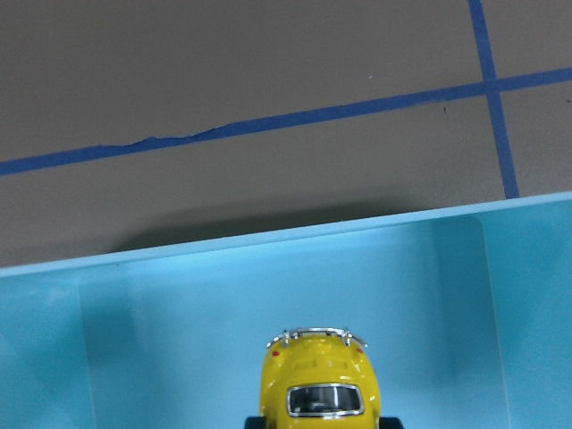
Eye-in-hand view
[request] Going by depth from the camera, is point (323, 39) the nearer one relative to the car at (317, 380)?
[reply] no
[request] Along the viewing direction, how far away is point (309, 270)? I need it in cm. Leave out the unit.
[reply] 30.5
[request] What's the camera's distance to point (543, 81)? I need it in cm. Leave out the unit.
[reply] 31.5
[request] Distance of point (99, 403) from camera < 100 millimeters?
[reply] no
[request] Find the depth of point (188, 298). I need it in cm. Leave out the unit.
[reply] 30.3
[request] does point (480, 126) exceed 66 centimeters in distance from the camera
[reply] no
